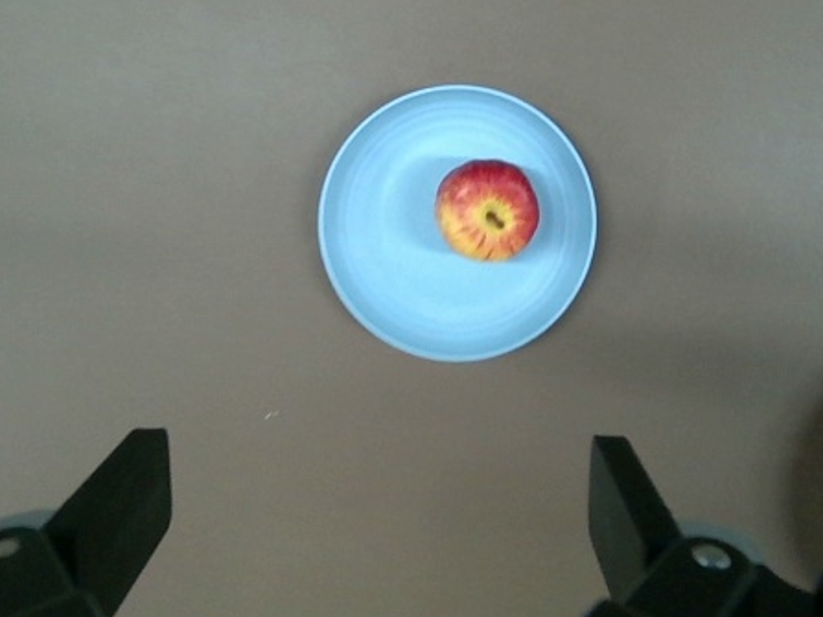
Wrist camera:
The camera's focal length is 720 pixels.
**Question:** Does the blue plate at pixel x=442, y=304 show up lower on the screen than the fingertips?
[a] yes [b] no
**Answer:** [b] no

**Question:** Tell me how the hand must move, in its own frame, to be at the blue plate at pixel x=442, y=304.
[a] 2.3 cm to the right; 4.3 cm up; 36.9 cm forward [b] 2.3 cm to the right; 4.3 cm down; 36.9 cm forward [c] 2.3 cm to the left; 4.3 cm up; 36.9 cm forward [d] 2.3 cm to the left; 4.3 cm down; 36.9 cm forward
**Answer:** [b] 2.3 cm to the right; 4.3 cm down; 36.9 cm forward

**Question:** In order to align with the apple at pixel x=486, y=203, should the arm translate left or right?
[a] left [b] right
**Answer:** [b] right

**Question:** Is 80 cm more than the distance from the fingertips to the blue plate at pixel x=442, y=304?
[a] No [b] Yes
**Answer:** [b] Yes

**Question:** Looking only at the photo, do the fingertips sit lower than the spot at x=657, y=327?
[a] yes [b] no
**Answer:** [a] yes

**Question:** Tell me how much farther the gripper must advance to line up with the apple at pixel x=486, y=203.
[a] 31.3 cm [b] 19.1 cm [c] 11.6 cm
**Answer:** [a] 31.3 cm

